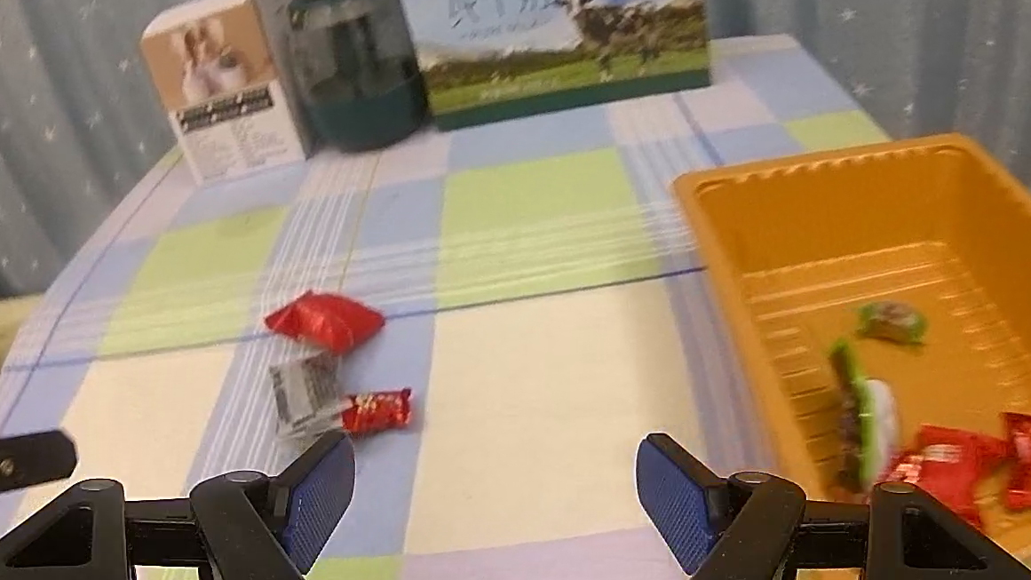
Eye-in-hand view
> The red candy seen at (331, 323) width?
around 3.5 centimetres
> Longest side of the red candy seen at (331, 323) — how long?
around 6.0 centimetres
> Let me check the distance from the orange tray seen at (923, 223) to the red candy seen at (331, 323).
around 38.8 centimetres
